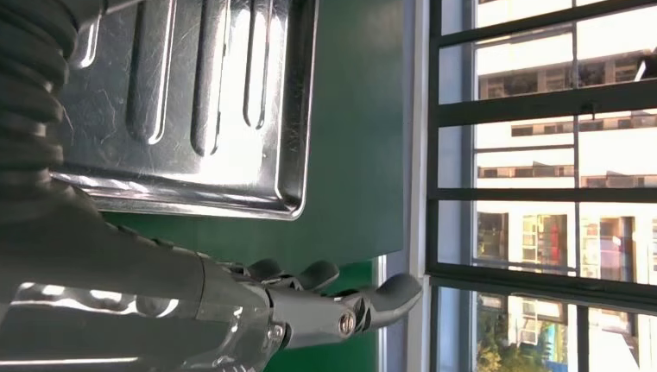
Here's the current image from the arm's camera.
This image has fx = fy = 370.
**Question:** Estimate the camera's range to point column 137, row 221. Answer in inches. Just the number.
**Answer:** 11.6

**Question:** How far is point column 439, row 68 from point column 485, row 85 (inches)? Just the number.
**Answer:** 15.7

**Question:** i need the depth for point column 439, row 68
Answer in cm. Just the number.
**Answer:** 308.8

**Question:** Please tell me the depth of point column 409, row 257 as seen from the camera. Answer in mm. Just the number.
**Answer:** 2937

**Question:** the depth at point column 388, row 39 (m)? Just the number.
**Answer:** 0.689

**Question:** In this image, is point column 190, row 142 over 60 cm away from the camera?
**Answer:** No

